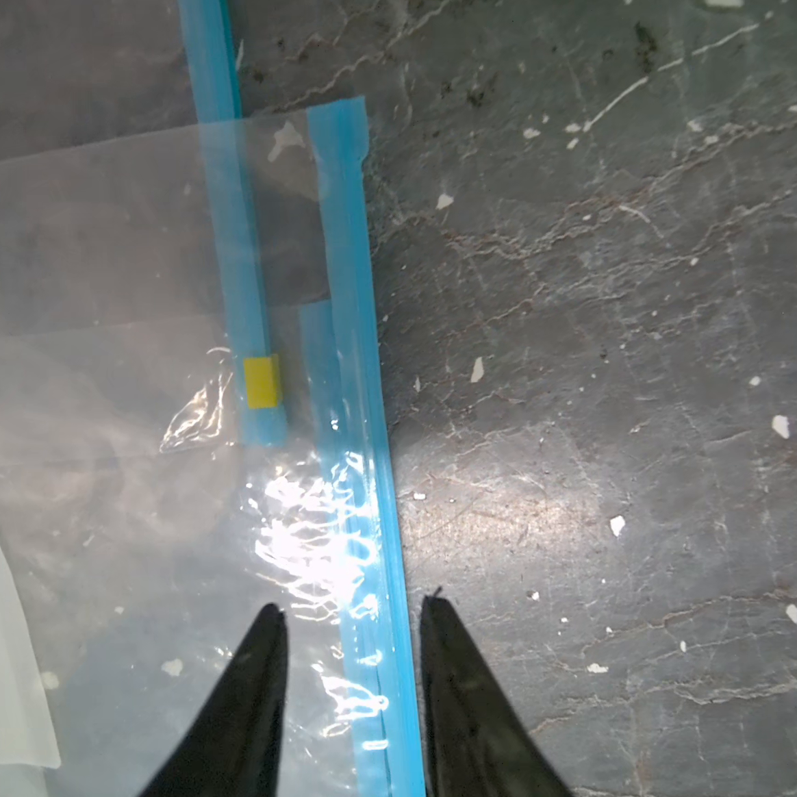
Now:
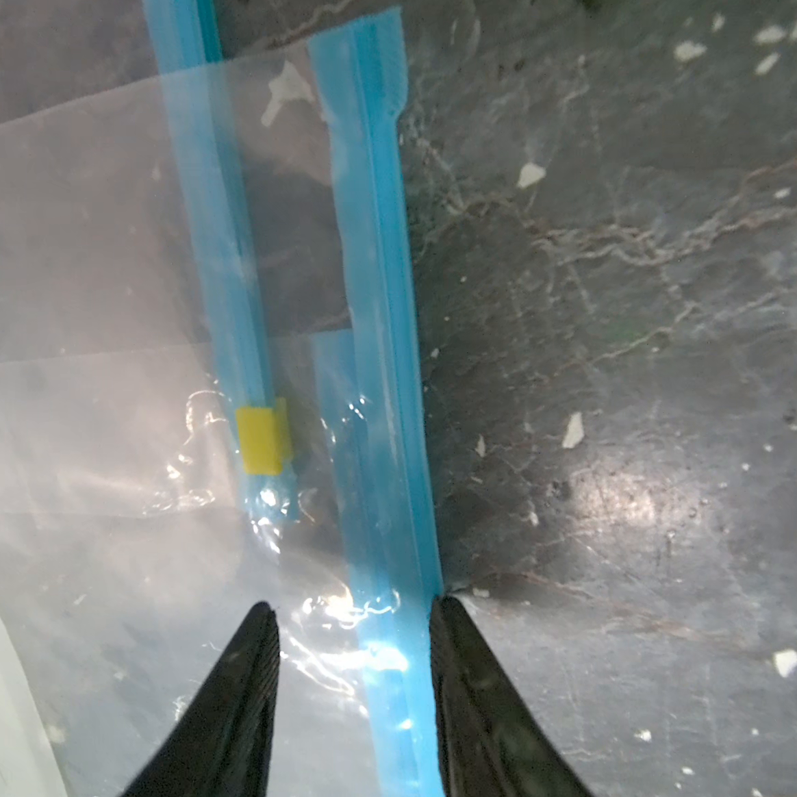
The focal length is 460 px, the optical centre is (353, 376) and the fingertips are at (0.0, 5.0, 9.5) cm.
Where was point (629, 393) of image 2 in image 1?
[510, 342]
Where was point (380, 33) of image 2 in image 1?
[352, 109]
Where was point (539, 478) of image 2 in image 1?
[456, 405]
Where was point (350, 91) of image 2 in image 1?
[331, 142]
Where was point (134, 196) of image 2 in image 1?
[168, 205]
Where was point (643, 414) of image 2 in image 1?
[519, 356]
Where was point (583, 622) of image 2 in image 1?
[489, 511]
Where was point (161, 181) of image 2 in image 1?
[191, 195]
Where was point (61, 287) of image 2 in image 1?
[101, 271]
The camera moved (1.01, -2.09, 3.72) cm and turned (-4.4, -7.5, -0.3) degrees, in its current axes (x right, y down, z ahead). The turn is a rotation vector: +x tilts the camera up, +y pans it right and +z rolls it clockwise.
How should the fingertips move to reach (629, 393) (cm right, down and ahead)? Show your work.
In image 1: (510, 342)
Lens distortion: small
Corrected for the turn = (510, 342) rotated by (4.4, 7.5, 0.3) degrees = (583, 304)
Shift in y = 304 - 393 = -89 px
Pixels from centre = 304 - 376 = -72 px
Depth = (focal length * move down - pixels from centre * move ahead) / shift = (460 * (-2.09) - (-72) * 3.72) / (-89) = (-961.4 - (-267.84)) / (-89) = -693.56 / (-89) = 7.8 cm
Right of the camera = (x - centre x) * depth / focal length = (629 - 353) * 7.8 / 460 = 4.7 cm
Down from the camera = (y - centre y) * depth / focal length = (393 - 376) * 7.8 / 460 = 0.3 cm
Offset = (right, down, depth) - fingertips = (4.7, 0.3, 7.8) - (0.0, 5.0, 9.5) = (4.7, -4.7, -1.7) cm
Between the fingers? no
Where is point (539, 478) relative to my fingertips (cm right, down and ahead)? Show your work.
In image 1: (456, 405)
Lens distortion: small
Corrected for the turn = (456, 405) rotated by (4.4, 7.5, 0.3) degrees = (521, 371)
Shift in y = 371 - 478 = -107 px
Pixels from centre = 371 - 376 = -5 px
Depth = (focal length * move down - pixels from centre * move ahead) / shift = (460 * (-2.09) - (-5) * 3.72) / (-107) = (-961.4 - (-18.6)) / (-107) = -942.8 / (-107) = 8.8 cm
Right of the camera ~ 3.6 cm
Down from the camera ~ 1.8 cm
Offset = (right, down, depth) - fingertips = (3.6, 1.8, 8.8) - (0.0, 5.0, 9.5) = (3.6, -3.2, -0.7) cm
Between the fingers? no
